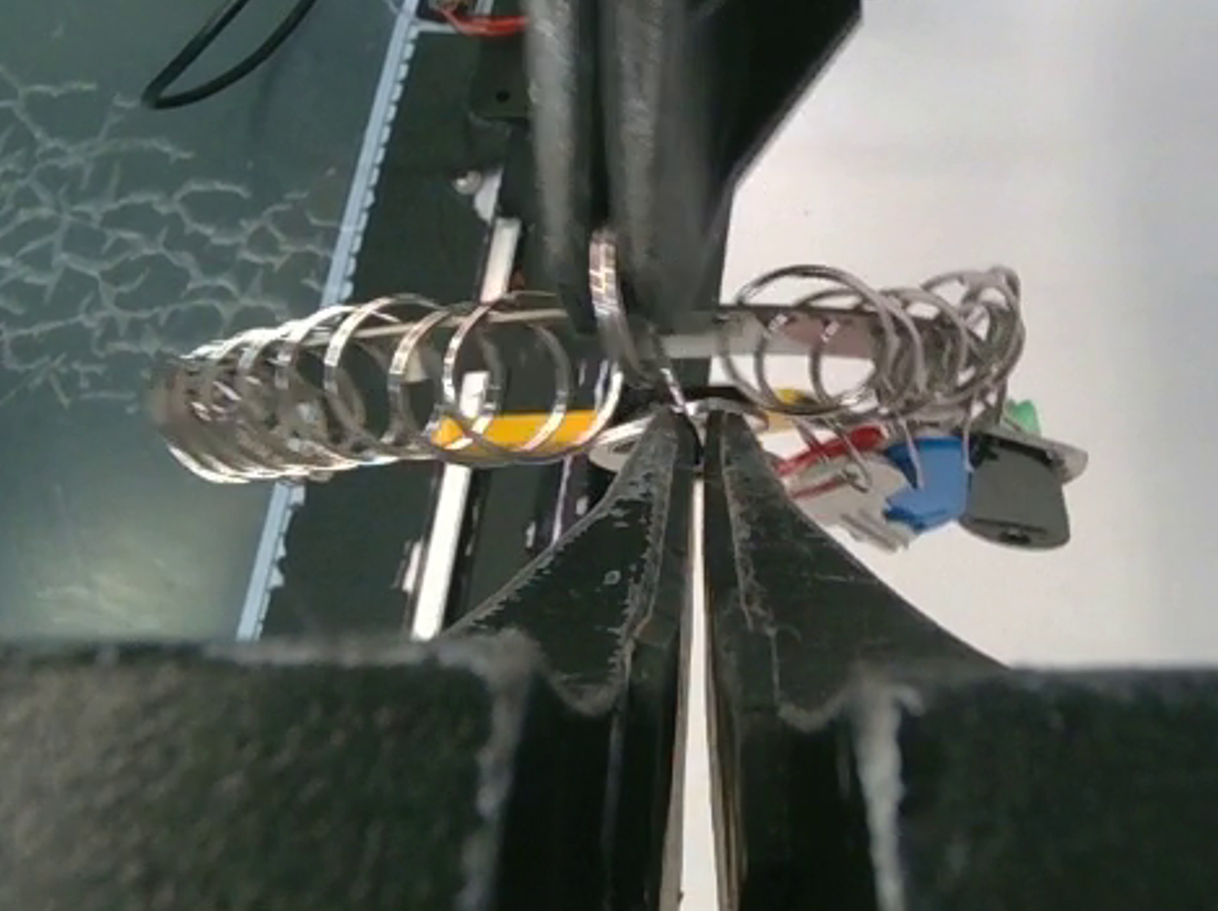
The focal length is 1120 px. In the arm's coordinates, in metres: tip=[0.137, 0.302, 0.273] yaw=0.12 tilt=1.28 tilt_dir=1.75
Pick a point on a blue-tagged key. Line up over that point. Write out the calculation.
Blue-tagged key: at (925, 502)
Spot straight below the gripper: (696, 434)
Error right in the picture: about 0.030 m
Error up in the picture: about -0.004 m
Picture right, in the arm's axes = (cos(yaw), sin(yaw)) = (cos(0.12), sin(0.12)) = (0.993, 0.120)
Picture up, in the arm's axes = (-sin(yaw), cos(yaw)) = (-0.120, 0.993)
Move = error right * picture right + error up * picture up = 0.030 * (0.993, 0.120) + (-0.004) * (-0.120, 0.993) = (0.030, 0.000) m
Goal = tip + move = (0.137, 0.302) + (0.030, 0.000) = (0.167, 0.302) m
Length of the move = sqrt(0.030^2 + 0.000^2) = 0.030 m
Lined up before the move (within 0.02 m)? 0.030 >= 0.02, so no
